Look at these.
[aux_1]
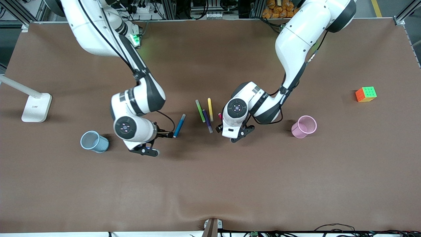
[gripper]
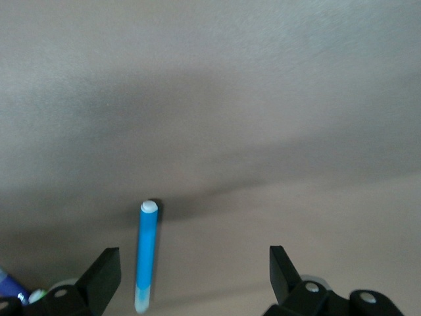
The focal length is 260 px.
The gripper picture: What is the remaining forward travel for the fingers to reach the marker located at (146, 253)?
That'd be 2.9 in.
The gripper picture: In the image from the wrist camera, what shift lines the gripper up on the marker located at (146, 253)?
Shift it 2.0 in to the left and 1.5 in down.
